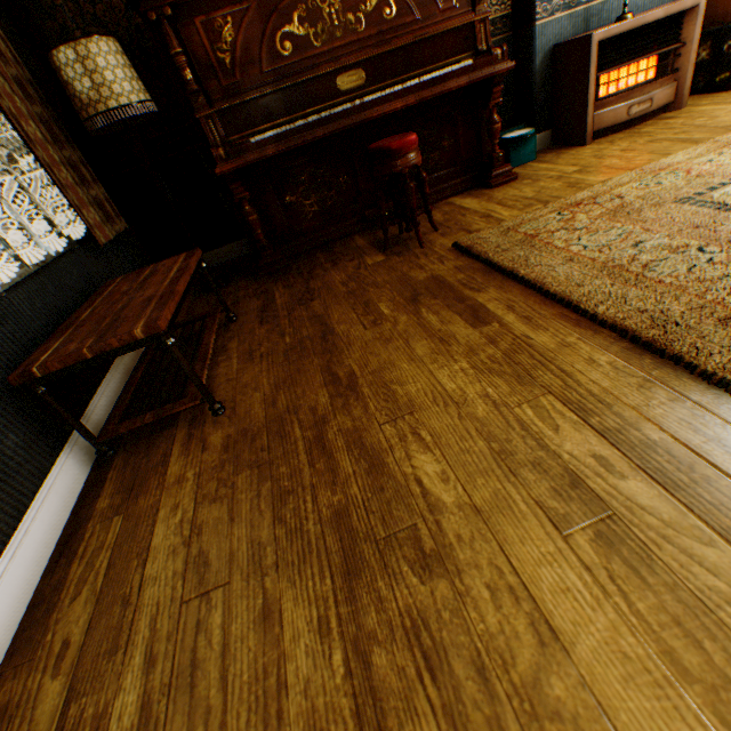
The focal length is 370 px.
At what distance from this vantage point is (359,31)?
2.80 metres

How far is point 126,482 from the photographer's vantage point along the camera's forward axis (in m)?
1.63

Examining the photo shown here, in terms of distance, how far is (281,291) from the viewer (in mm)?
2947

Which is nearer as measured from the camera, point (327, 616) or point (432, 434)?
point (327, 616)

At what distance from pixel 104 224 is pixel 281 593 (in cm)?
290

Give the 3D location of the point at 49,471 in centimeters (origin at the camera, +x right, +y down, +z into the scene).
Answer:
(-135, 45, 156)

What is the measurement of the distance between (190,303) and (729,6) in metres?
6.25

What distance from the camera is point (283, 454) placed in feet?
4.89

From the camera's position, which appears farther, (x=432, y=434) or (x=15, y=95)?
(x=15, y=95)

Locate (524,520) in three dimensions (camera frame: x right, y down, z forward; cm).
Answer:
(44, 43, 102)

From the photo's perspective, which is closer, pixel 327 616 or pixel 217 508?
pixel 327 616

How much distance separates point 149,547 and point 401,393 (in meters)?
1.10

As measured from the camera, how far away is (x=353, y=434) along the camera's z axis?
1.46 meters

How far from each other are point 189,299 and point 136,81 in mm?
1644

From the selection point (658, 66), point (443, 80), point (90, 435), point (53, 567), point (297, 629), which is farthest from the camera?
point (658, 66)

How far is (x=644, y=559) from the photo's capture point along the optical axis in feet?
2.86

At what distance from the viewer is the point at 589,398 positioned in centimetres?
128

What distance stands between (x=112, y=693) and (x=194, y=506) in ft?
1.79

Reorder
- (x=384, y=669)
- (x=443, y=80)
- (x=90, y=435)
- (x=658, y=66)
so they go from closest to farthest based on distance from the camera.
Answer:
1. (x=384, y=669)
2. (x=90, y=435)
3. (x=443, y=80)
4. (x=658, y=66)

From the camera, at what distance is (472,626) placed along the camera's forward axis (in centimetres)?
86

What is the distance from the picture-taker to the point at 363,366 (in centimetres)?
182

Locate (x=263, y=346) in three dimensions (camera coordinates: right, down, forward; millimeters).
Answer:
(-639, -118, 2285)

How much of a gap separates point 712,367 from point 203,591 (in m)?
1.77
